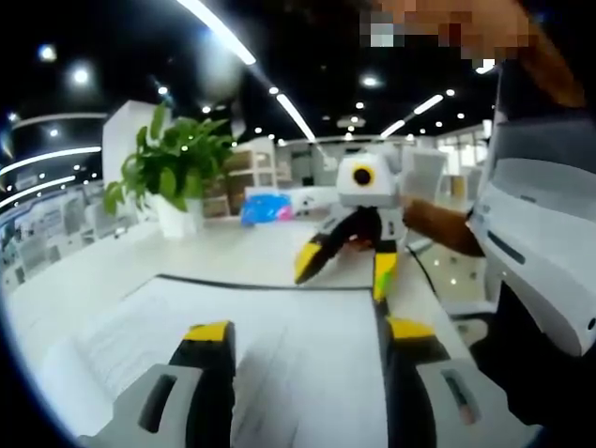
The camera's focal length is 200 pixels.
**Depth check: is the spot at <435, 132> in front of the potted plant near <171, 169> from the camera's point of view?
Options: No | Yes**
No

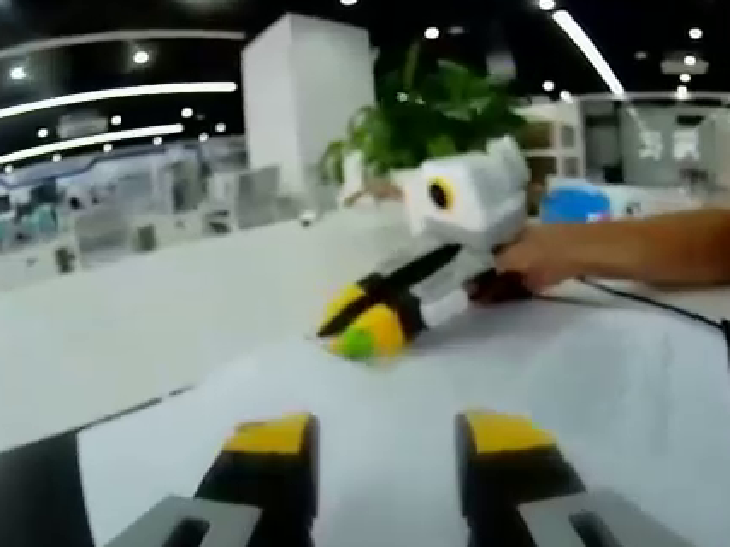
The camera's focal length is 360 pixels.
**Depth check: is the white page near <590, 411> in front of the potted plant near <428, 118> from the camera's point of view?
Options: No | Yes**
Yes

